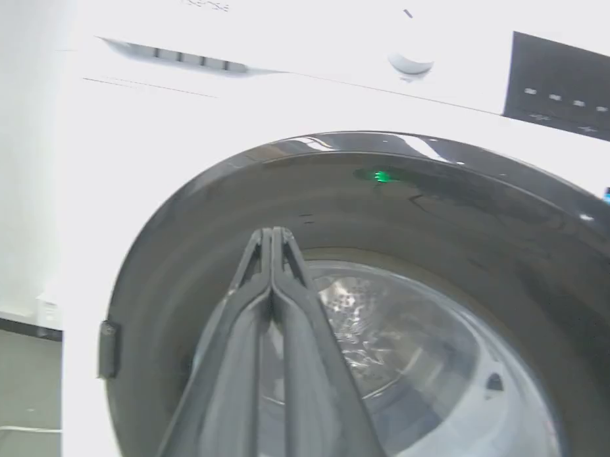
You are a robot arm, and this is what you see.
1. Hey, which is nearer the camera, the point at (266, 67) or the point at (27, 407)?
That's the point at (266, 67).
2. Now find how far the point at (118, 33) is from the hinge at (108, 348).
29.2cm
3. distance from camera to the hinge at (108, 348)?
I'd say 30.1cm.
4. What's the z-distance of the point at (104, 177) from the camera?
I'd say 29.5cm.
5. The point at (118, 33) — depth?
25.4cm, roughly.
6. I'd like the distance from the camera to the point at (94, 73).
Its depth is about 26.9cm.
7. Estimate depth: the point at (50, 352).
It's roughly 89.9cm from the lens.
